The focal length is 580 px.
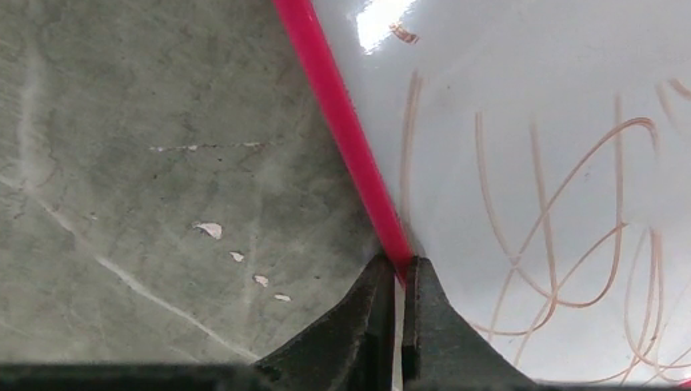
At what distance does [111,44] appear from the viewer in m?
0.10

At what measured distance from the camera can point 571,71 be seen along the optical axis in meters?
0.12

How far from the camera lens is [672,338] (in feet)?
0.70

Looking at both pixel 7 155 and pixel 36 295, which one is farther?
pixel 36 295

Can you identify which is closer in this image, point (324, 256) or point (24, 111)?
point (24, 111)

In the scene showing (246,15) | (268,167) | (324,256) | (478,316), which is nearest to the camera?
(246,15)

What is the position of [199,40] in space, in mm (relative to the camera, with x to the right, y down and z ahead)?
(-25, -27, 105)

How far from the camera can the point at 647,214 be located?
0.16m

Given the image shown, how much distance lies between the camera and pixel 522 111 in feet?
0.42

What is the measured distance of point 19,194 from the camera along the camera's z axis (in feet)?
0.39

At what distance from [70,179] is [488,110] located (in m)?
0.09

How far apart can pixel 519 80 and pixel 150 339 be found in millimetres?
111

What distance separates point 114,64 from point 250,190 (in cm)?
3.7

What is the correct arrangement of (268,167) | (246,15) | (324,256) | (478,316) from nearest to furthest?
1. (246,15)
2. (268,167)
3. (324,256)
4. (478,316)

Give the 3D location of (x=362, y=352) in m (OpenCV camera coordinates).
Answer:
(0.003, 0.023, 0.085)

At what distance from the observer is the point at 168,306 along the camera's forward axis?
0.481 feet

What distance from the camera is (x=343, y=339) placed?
91 mm

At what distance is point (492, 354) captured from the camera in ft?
0.27

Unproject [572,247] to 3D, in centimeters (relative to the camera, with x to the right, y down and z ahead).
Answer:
(6.7, 1.5, 16.1)

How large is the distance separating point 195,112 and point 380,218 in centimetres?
4.9

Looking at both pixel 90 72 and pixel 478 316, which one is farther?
pixel 478 316

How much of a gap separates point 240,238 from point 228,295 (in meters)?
0.02

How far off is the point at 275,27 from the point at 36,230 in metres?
0.07
